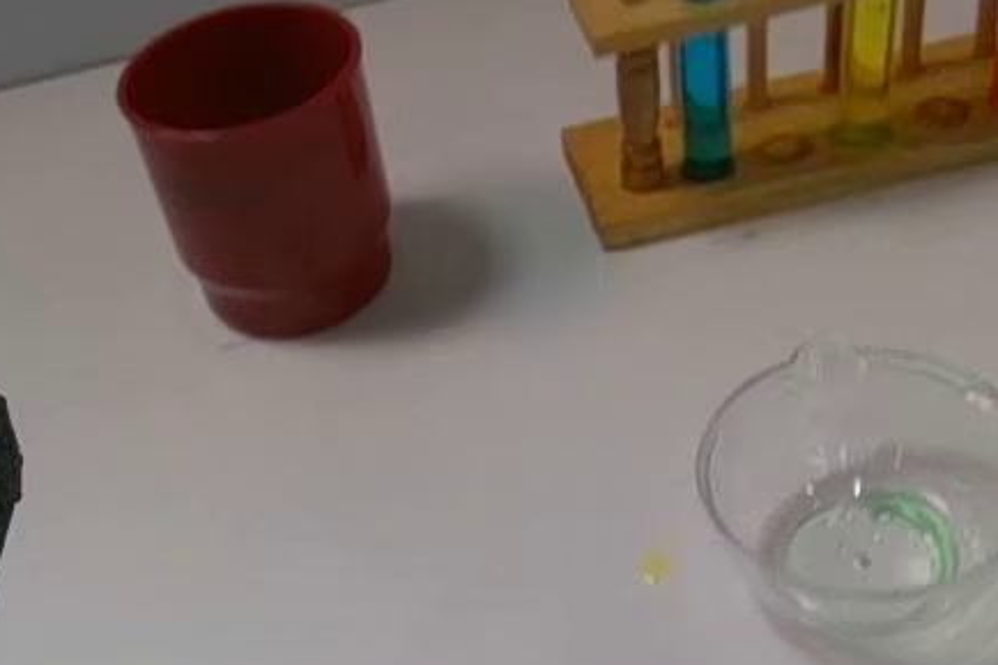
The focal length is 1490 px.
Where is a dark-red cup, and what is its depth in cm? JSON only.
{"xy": [215, 150], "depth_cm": 46.3}
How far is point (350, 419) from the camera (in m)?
0.495
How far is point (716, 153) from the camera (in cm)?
52.9
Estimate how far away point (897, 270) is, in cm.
50.4
